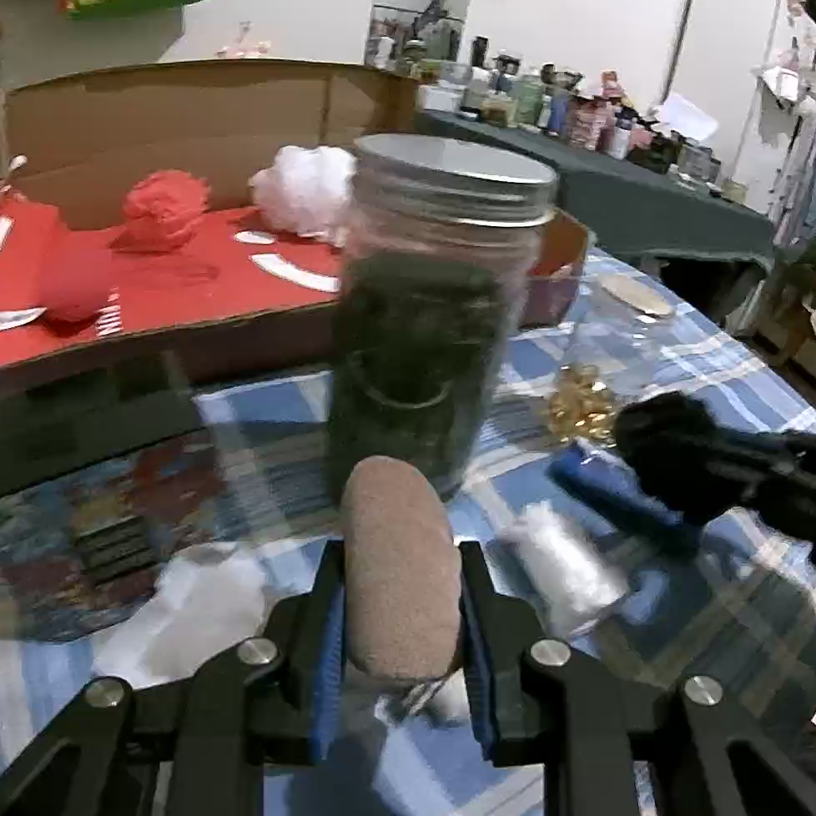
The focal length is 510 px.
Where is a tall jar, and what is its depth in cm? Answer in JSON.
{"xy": [444, 223], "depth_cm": 11.5}
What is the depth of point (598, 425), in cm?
22.9
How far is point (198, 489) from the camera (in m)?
0.13
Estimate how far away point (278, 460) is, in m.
0.20
